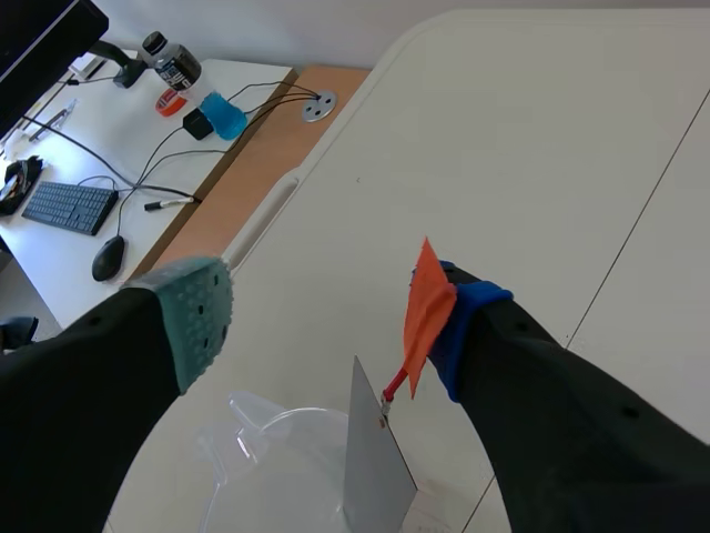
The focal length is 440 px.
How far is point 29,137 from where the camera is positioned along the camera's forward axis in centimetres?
150.1

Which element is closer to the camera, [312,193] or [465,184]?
[465,184]

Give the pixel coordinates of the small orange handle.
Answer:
(425, 305)

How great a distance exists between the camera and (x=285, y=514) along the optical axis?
0.806 feet

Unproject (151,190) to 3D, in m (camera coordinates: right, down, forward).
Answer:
(-0.460, -0.162, 0.948)

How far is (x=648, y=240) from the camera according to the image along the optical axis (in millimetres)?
242

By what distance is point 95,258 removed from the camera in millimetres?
870

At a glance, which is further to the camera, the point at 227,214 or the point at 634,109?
the point at 227,214

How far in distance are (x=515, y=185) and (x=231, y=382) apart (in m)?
0.25

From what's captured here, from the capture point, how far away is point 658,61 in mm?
291

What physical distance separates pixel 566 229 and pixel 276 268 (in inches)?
8.62

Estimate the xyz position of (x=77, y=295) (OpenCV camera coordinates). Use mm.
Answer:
(-585, 66, 884)

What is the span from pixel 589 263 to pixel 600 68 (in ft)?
0.52

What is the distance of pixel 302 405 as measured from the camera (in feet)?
0.95

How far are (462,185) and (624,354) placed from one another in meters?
0.15

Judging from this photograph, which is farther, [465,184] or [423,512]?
[465,184]

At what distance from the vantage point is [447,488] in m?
0.23

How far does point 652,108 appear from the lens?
0.28m
